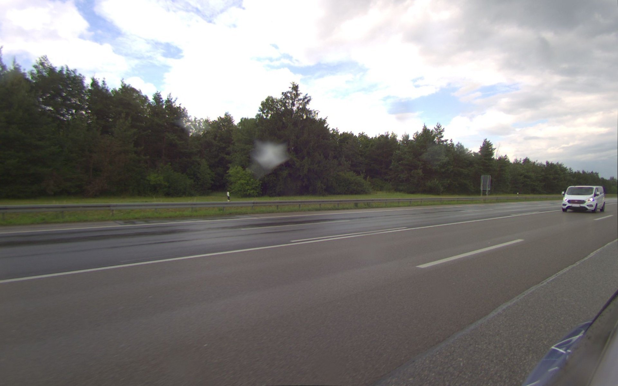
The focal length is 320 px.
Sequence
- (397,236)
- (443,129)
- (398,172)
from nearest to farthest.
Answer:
(397,236), (398,172), (443,129)

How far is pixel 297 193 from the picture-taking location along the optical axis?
38.0 meters

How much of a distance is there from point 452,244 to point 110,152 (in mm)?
35992

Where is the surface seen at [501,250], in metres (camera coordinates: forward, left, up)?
(7.98, -4.90, -1.46)

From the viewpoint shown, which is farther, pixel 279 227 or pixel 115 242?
pixel 279 227

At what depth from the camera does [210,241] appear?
918cm

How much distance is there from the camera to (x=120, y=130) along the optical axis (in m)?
31.2

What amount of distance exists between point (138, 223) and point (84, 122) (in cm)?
2850

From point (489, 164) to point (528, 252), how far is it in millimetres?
67763

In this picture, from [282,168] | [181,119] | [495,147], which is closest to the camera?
[282,168]

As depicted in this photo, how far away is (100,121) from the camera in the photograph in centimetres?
3399

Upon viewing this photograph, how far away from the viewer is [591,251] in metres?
7.87

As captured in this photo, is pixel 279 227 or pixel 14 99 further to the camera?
pixel 14 99

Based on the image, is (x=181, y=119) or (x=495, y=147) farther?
(x=495, y=147)

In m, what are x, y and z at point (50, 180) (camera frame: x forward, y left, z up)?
(26.73, 21.33, 0.74)

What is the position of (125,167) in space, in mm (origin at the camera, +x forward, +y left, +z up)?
(31526, 17717, 2037)

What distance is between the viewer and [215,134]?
172ft

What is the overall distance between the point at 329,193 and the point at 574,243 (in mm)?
31267

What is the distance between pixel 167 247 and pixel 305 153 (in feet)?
95.7

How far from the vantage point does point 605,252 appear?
784 cm

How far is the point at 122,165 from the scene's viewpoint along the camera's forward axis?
31485 millimetres

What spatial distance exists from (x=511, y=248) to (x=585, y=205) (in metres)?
21.5

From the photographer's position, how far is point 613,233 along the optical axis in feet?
37.0
